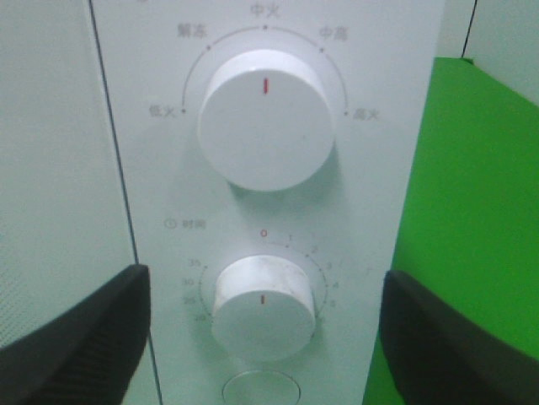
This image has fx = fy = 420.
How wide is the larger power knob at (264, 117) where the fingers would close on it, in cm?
3.4 centimetres
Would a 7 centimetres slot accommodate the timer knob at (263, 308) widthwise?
Yes
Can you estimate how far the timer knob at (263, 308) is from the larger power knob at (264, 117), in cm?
6.8 centimetres
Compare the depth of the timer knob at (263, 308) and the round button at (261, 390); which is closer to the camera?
The timer knob
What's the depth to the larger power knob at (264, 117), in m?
0.108 metres
